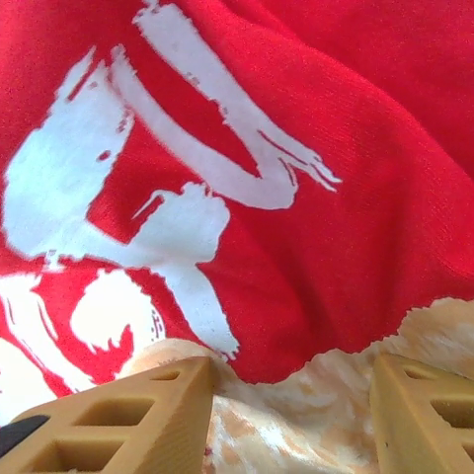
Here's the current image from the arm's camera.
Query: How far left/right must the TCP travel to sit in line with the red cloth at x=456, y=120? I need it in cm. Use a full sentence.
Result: The off-center distance of the red cloth from the gripper centerline is 3.1 centimetres right.
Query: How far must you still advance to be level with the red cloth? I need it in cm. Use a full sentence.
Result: The forward distance from the fingertips along the approach axis to the red cloth is 0.9 centimetres.
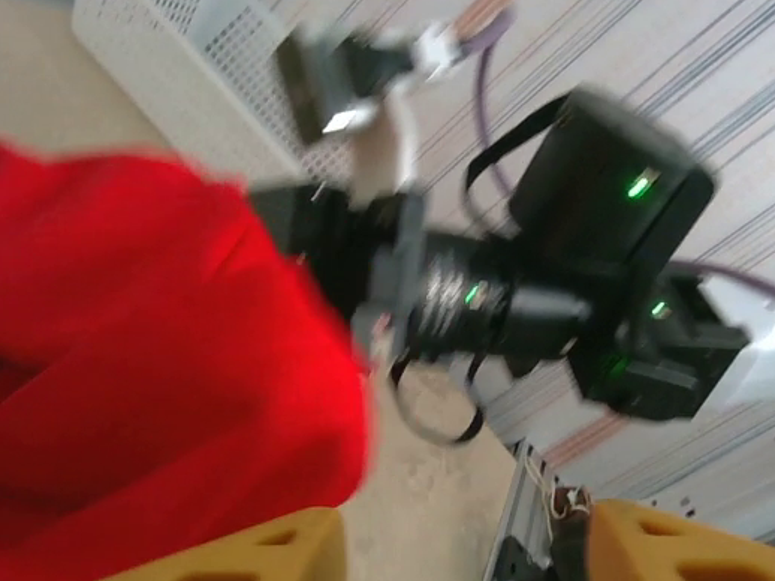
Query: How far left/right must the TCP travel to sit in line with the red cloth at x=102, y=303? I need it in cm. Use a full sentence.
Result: The off-center distance of the red cloth from the gripper centerline is 10.6 centimetres left.
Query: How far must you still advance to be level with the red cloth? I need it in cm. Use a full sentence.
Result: The forward distance from the fingertips along the approach axis to the red cloth is 8.4 centimetres.
